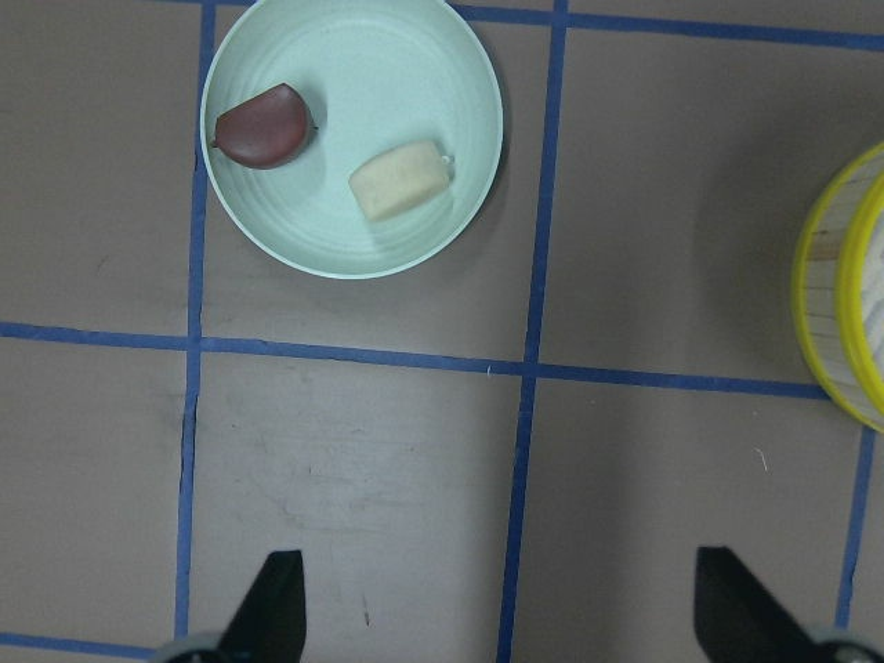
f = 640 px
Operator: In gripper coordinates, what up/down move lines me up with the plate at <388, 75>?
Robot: It's 20.3 cm up.
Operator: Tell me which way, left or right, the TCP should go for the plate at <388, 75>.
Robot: Hmm, left.
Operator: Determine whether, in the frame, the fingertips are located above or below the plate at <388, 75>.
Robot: The fingertips appear below the plate at <388, 75> in the frame.
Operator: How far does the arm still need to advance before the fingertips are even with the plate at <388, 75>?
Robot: About 29.6 cm.
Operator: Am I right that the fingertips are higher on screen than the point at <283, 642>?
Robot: Yes.
